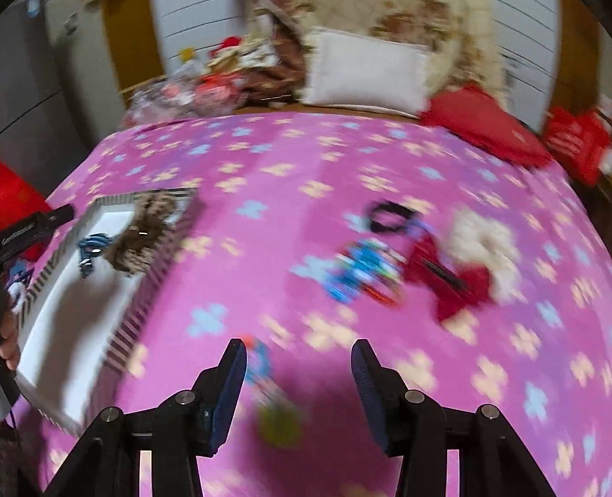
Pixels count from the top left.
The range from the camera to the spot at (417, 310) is 236 mm.
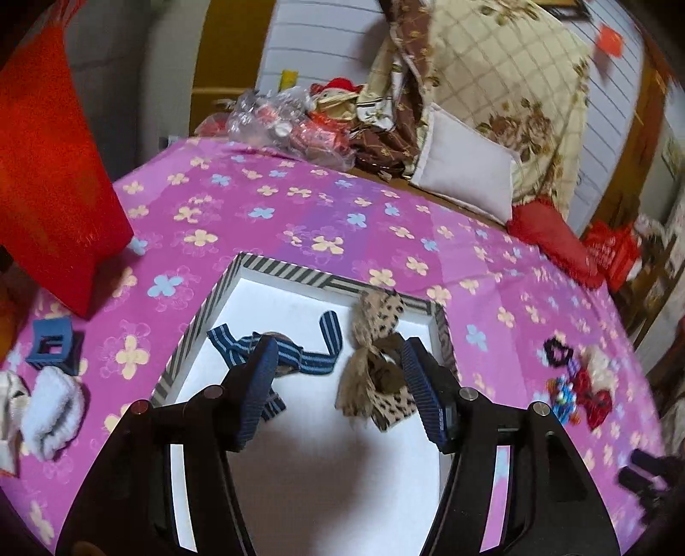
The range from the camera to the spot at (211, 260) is 287 mm.
